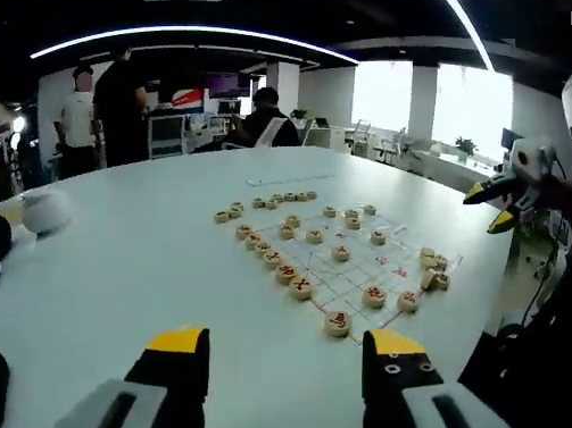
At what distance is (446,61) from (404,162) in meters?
2.34

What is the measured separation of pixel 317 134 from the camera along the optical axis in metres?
4.09

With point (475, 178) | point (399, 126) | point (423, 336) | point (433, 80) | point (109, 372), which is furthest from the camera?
point (399, 126)

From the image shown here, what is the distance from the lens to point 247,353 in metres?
0.18

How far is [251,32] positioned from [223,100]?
166.9 cm

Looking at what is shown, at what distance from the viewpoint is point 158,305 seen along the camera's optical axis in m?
0.22

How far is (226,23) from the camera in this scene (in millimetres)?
3022

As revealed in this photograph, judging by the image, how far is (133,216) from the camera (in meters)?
0.41

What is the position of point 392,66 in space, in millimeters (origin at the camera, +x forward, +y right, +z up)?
(4080, 2313, 3204)

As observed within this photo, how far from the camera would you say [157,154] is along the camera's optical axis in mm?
2438

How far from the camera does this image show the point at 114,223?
0.38 meters

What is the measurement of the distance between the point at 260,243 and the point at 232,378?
199 mm

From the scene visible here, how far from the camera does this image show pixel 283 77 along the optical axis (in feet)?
18.47

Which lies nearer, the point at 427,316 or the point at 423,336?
the point at 423,336

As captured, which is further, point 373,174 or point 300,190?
point 373,174

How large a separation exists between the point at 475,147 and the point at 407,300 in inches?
132.14

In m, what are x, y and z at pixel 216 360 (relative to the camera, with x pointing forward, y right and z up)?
(0.170, -0.059, -0.125)

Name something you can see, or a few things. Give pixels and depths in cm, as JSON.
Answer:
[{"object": "chessboard", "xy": [353, 270], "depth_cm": 30.3}, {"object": "white table", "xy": [125, 270], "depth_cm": 26.4}]
